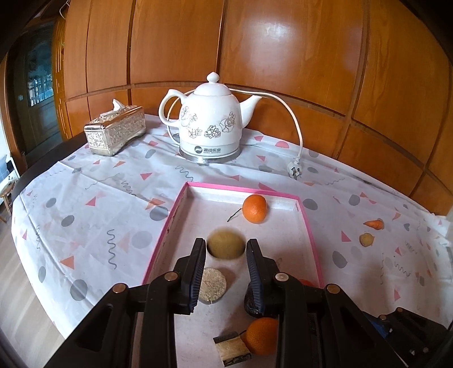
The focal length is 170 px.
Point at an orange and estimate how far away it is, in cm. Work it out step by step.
Location: (254, 208)
Edge pixels: (254, 194), (254, 223)
Span in pixels = 223 - 194 = 29 px
Real span ≈ 4.1 cm
Depth = focal length · real span / span in pixels = 170 · 4.1 / 29 = 24.0 cm
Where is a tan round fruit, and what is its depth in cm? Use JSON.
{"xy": [225, 244], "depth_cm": 11.1}
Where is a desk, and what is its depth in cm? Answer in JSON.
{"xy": [85, 204], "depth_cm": 25.0}
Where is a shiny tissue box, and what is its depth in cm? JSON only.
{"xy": [115, 130], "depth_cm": 36.4}
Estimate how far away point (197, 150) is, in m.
0.363
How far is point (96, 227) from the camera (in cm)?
21.7
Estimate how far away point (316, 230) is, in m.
0.246
